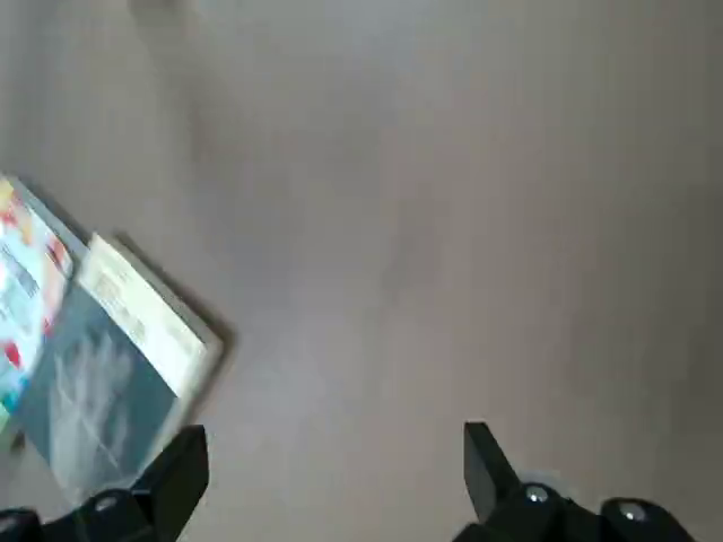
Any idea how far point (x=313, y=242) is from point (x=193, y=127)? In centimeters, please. About 15.0 centimeters apart.
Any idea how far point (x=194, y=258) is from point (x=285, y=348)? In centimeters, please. About 11.0 centimeters apart.
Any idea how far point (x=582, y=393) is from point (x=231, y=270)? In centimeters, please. About 25.1 centimeters apart.
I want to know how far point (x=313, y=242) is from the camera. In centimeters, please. Its depth is about 30.7 centimeters.
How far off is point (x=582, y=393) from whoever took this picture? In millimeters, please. About 236 millimeters.
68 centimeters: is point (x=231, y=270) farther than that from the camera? No
